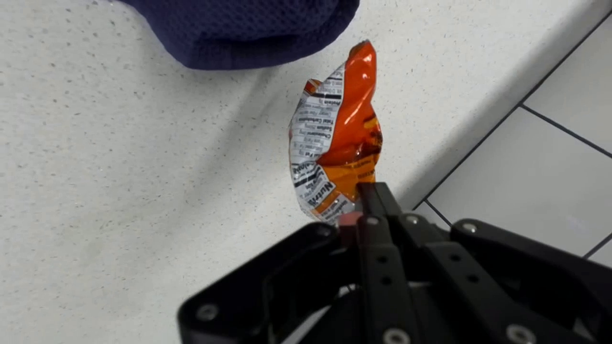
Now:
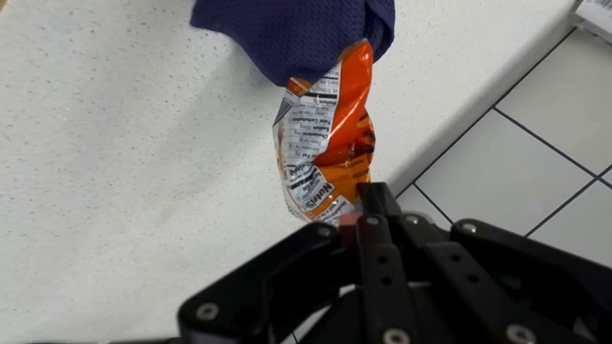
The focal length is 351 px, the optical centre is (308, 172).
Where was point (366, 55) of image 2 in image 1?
moved
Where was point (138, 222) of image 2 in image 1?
[55, 262]
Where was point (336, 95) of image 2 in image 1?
moved
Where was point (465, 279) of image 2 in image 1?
on the gripper
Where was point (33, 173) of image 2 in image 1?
out of view
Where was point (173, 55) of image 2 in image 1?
[47, 29]
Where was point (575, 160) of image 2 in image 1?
out of view
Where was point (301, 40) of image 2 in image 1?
out of view
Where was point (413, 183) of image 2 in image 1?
[425, 200]
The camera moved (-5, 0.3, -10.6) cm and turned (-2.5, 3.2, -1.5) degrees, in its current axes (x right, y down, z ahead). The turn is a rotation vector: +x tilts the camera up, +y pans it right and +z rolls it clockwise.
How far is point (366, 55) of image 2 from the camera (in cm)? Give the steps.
In image 1: it moved, so can't triangulate
Depth by eye ≈ 16.0 cm
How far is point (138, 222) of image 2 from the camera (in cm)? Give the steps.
In image 1: (55, 262)
Lens distortion: small
Without the rotation = (55, 262) rotated by (2.5, -3.2, 1.5) degrees = (25, 242)
Shift in x = 25 - 138 = -113 px
Pixels from centre = 25 - 308 = -283 px
Depth = (focal length · move right - pixels from centre · move ahead) / shift = (351 · (-5) - (-283) · (-10.6)) / (-113) = (-1755 - 2999.8) / (-113) = -4754.8 / (-113) = 42.1 cm
